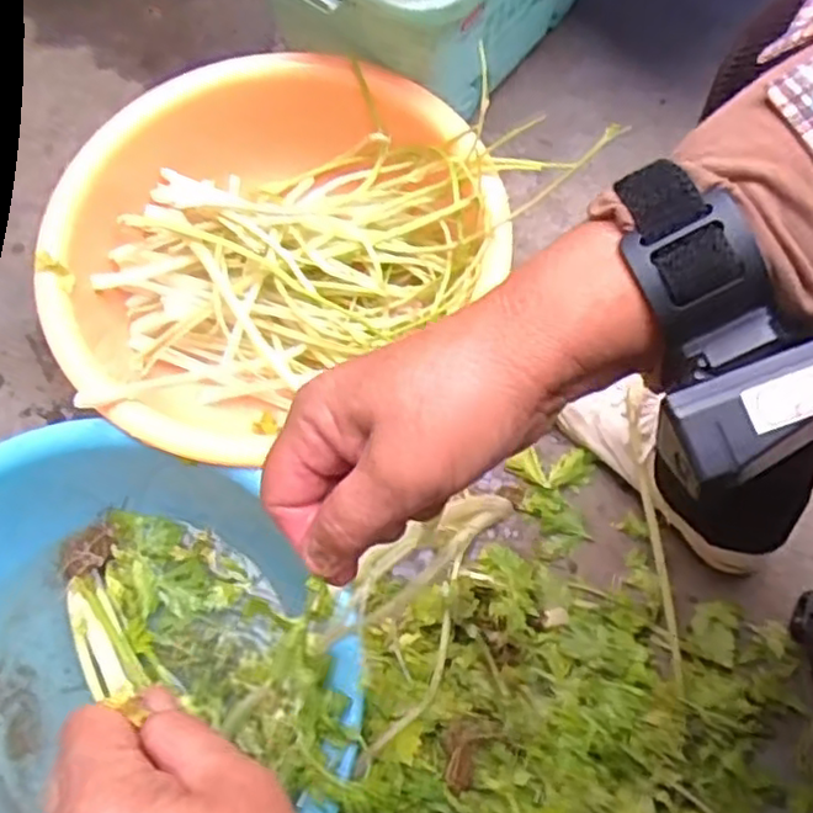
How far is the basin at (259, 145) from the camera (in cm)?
71.1
